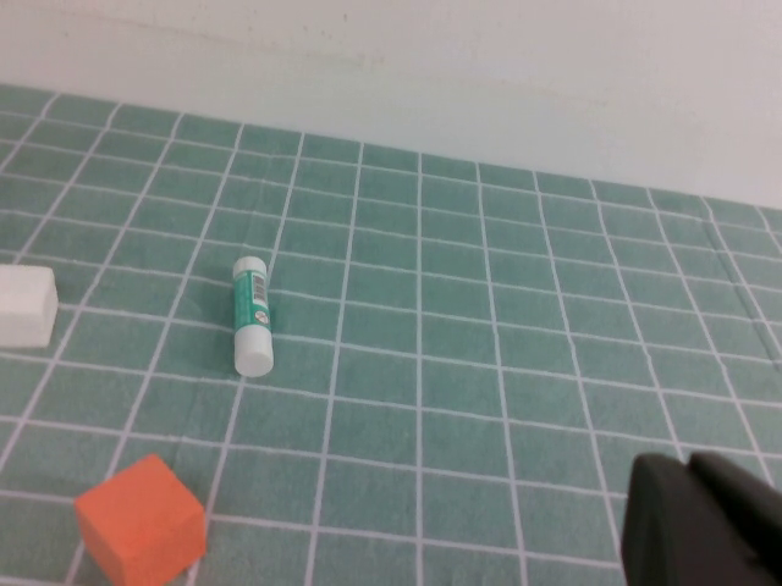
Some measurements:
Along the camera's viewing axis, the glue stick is 40.1 cm out.
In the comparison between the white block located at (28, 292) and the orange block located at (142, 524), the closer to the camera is the orange block.
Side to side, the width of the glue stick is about 1.9 cm.
